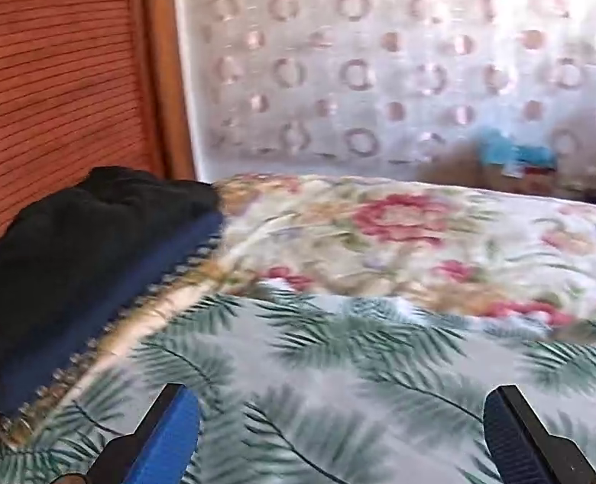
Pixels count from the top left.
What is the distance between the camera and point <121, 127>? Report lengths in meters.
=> It's about 1.168 m away.
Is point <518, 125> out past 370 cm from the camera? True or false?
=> False.
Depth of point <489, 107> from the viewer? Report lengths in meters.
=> The camera is 1.776 m from point <489, 107>.
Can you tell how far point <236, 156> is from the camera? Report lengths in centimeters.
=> Maybe 230.8 cm.
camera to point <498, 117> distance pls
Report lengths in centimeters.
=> Point <498, 117> sits about 178.0 cm away.
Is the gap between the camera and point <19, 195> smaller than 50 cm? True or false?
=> False.
